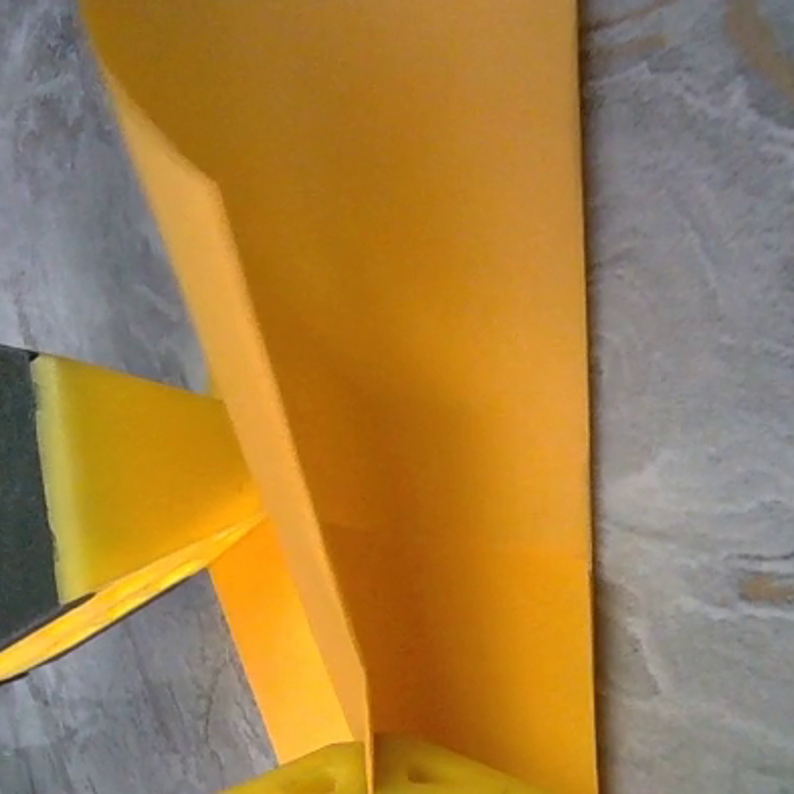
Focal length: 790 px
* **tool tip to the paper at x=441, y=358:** 5.0 cm.
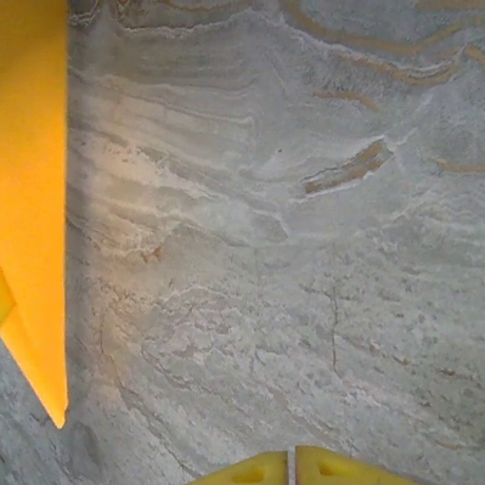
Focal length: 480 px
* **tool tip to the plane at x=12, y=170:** 14.3 cm.
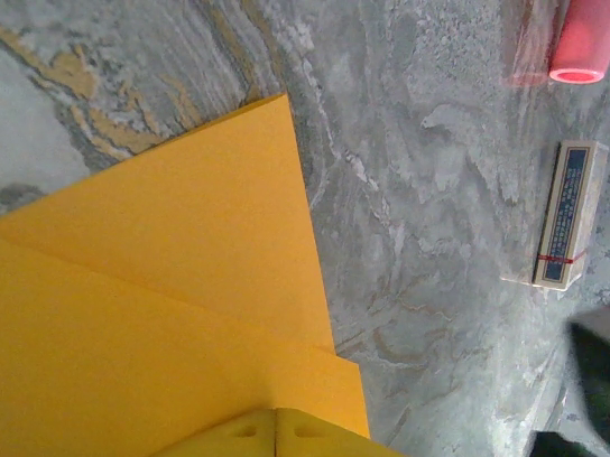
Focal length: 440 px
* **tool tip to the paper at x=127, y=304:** 4.8 cm.
